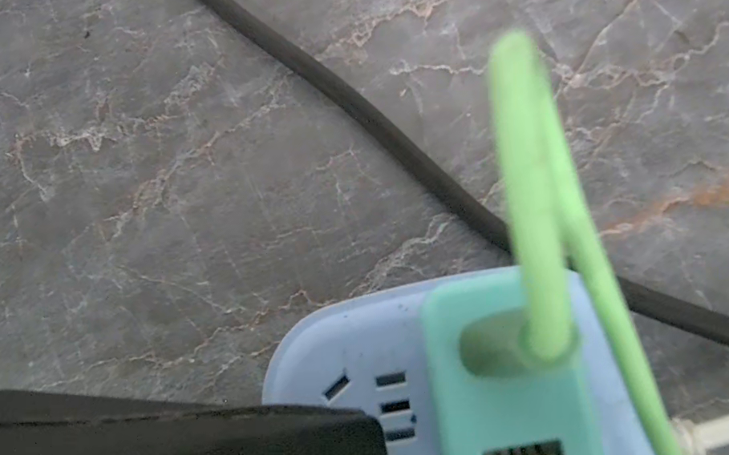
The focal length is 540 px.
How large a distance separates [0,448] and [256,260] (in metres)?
0.107

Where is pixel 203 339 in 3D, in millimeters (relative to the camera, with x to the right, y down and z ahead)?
(-53, 35, 179)

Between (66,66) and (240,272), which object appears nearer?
(240,272)

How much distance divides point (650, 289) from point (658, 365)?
2.1 centimetres

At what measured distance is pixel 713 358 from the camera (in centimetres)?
14.8

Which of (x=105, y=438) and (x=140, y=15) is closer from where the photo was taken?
(x=105, y=438)

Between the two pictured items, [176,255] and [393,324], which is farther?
[176,255]

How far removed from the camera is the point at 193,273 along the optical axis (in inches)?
7.24

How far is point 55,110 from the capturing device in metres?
0.207

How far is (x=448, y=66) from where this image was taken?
181 mm

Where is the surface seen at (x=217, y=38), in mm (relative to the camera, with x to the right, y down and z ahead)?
(-53, -63, 200)

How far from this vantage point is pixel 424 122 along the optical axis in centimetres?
17.8

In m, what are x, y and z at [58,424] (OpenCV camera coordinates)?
(-0.050, 0.030, 0.088)

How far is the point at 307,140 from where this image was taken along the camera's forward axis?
18.5 centimetres

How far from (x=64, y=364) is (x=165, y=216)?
0.192 ft

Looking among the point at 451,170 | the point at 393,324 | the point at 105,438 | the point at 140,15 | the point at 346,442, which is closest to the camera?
the point at 105,438

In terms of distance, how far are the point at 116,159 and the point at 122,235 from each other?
0.088ft

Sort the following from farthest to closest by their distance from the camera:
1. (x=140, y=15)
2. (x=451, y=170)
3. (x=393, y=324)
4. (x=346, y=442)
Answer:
(x=140, y=15) → (x=451, y=170) → (x=393, y=324) → (x=346, y=442)

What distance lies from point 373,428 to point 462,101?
0.104 m

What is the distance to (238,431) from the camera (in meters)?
0.098

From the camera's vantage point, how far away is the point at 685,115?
163mm

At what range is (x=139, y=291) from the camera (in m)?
0.186

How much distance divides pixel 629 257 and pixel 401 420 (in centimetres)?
8.3
